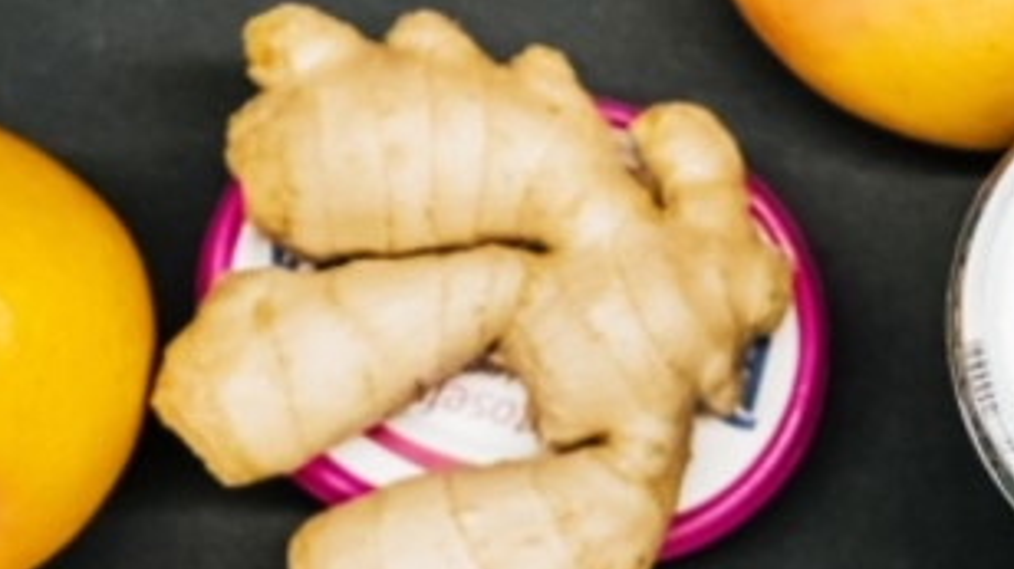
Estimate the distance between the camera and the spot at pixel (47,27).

85.4 cm

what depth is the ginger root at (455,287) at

81.1 cm

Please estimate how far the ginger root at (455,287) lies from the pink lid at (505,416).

4.0 cm

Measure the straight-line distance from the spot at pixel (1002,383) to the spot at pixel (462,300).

12.2 cm

